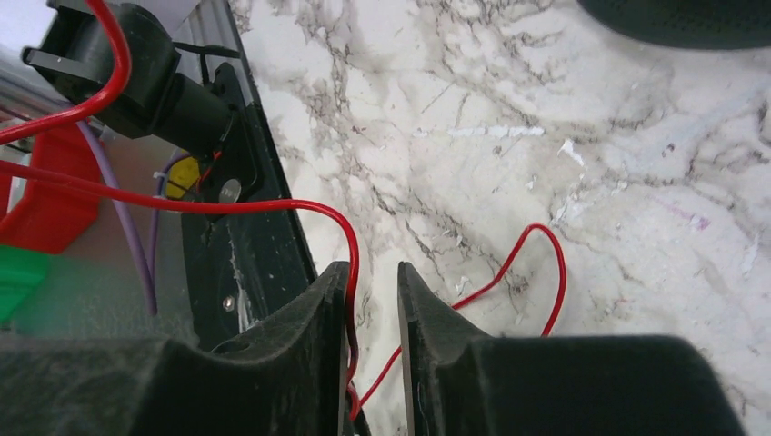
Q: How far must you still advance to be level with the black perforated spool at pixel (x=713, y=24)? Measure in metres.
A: Approx. 0.111 m.
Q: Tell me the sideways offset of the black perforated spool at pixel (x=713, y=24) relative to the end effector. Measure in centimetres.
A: Right: 16.2 cm.
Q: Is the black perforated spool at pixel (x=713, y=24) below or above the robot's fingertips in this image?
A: Above.
